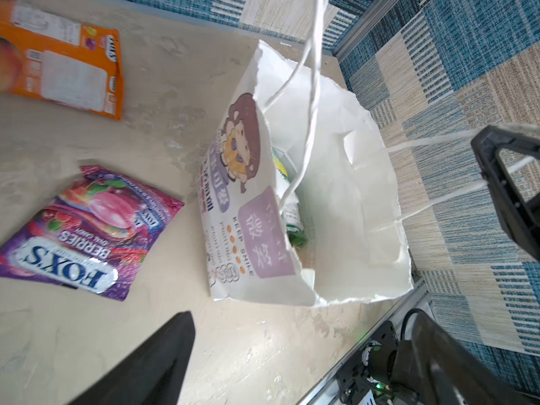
If the orange packet near (54,56) were pushed sideways toward the image's nearest edge, would it go right or left?
left
If the left and right halves of the photo were swapped, would the orange packet near (54,56) end up in the left half?
no
